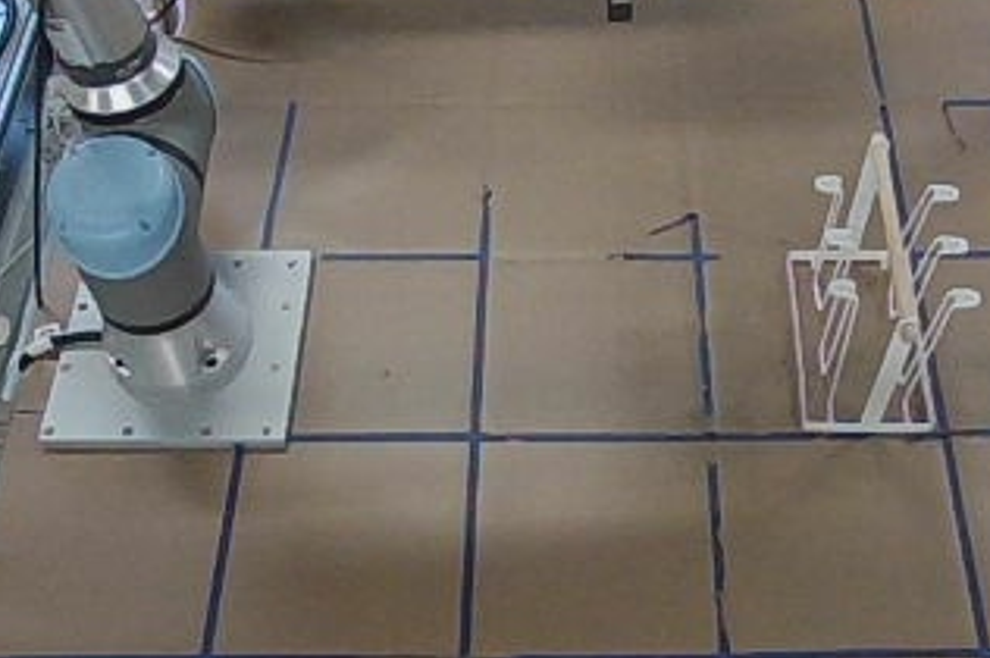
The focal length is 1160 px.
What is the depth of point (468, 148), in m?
1.381
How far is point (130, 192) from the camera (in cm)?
102.9
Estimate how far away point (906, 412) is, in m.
1.183
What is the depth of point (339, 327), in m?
1.254
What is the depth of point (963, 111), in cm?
140.0
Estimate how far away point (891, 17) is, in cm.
149.6
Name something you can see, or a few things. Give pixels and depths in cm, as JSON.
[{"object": "white wire cup rack", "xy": [866, 336], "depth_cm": 123.0}]
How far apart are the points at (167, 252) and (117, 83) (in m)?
0.161
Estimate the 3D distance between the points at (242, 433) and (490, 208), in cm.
39.4
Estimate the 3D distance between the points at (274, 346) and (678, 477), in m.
0.450
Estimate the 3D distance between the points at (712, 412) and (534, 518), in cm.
21.8
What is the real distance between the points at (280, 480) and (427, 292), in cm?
27.3
